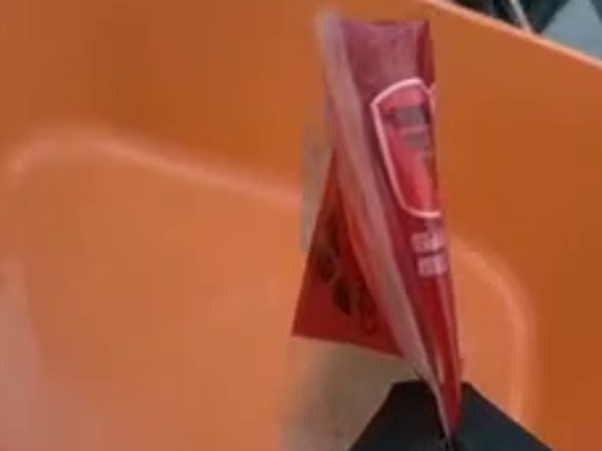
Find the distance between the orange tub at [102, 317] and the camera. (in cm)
It's 33.8cm away.
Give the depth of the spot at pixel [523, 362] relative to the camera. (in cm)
37.1cm, roughly.
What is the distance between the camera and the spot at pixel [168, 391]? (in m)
Depth: 0.330m.
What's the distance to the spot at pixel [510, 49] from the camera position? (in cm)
Somewhere near 29.4cm.
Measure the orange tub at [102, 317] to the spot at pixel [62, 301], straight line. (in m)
Around 0.016m, point to point.
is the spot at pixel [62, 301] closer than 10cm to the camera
No.
